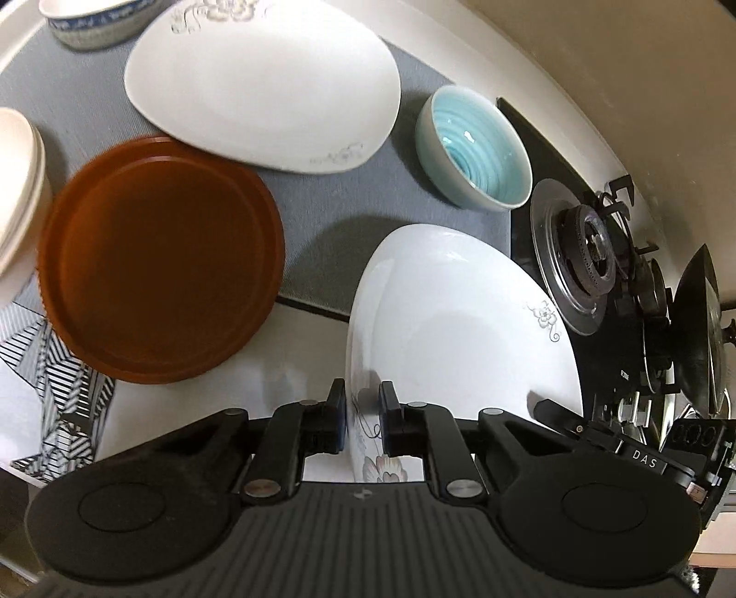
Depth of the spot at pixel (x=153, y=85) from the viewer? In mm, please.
151 mm

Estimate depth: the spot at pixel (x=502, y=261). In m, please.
0.216 m

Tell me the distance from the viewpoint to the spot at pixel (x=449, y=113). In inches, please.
10.2 in

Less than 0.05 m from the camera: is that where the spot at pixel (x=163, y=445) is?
no

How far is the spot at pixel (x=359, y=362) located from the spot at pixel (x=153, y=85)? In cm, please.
20.5 cm

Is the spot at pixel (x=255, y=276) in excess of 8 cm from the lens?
yes

